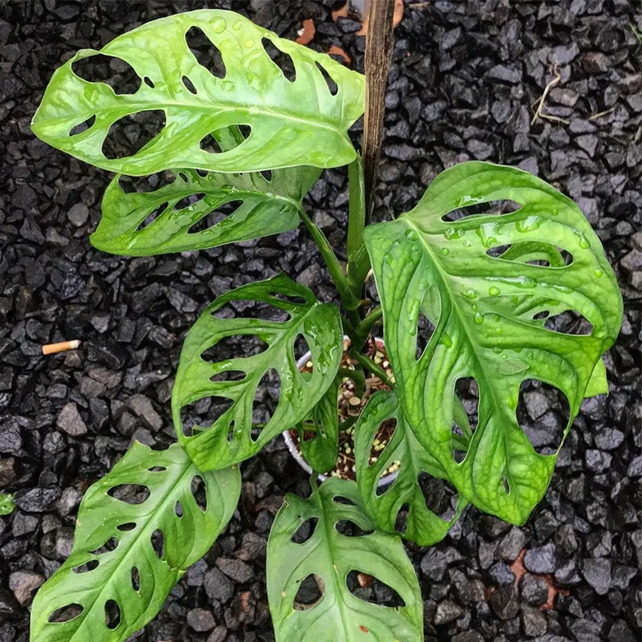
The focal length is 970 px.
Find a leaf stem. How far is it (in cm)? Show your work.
Location: (331, 264)
Edges: (302, 207), (357, 317)
Size in the image = √((357 − 302)² + (317 − 207)²) = 123 px
Physical size ≈ 7.8 cm
Distance from the camera = focal length × physical size / size in the image = 970 × 7.8 / 123 = 61.5 cm
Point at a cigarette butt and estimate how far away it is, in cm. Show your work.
Location: (60, 347)
Edges: (42, 351), (79, 343)
Size in the image = √((79 − 42)² + (351 − 343)²) = 38 px
Physical size ≈ 3.2 cm
Distance from the camera = focal length × physical size / size in the image = 970 × 3.2 / 38 = 81.7 cm
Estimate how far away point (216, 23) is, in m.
0.547
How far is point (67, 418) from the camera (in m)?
0.807
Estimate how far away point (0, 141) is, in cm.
90.0
